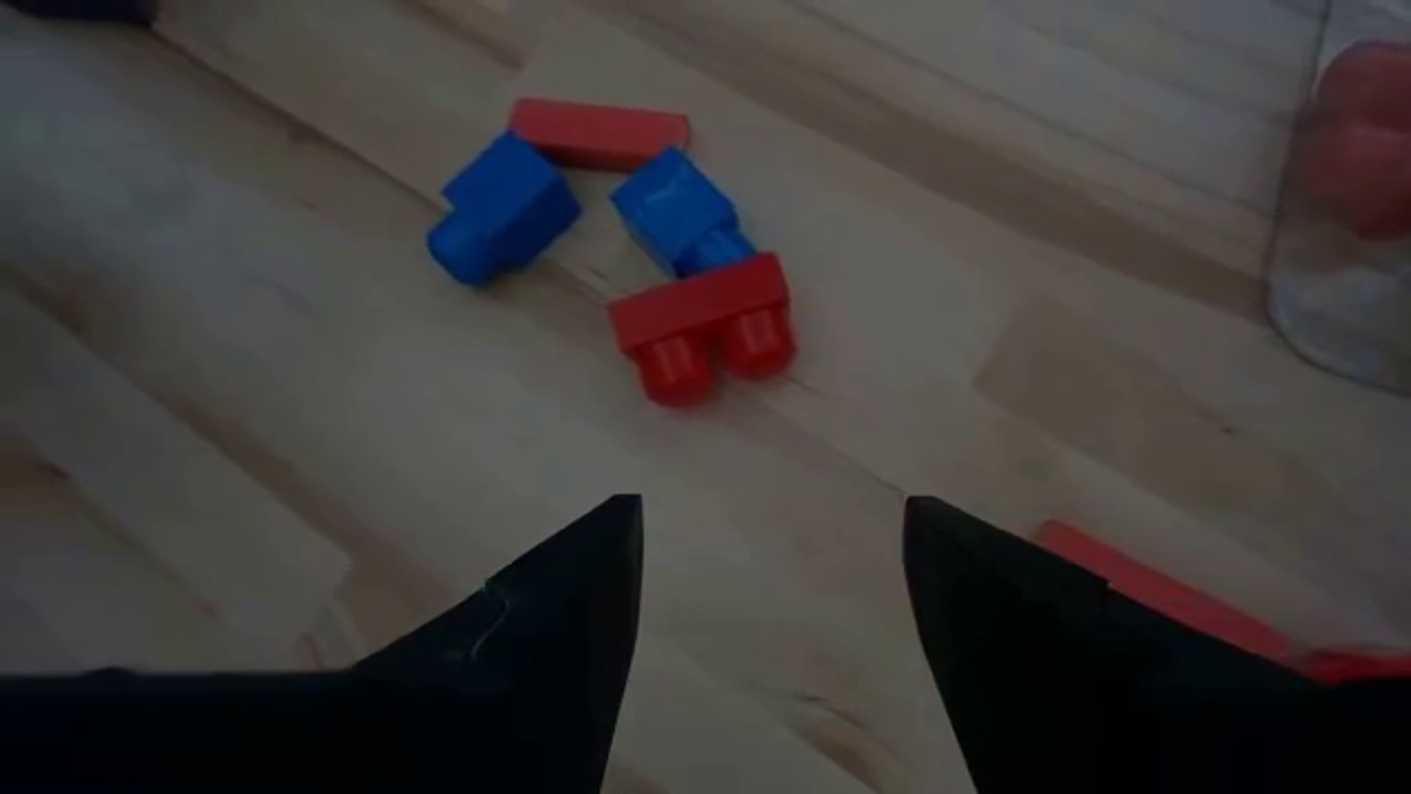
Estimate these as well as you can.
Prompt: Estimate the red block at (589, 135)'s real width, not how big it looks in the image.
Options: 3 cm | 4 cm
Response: 3 cm

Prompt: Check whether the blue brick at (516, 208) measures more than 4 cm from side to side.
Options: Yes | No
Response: Yes

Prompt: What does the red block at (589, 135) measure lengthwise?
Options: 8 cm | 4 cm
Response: 8 cm

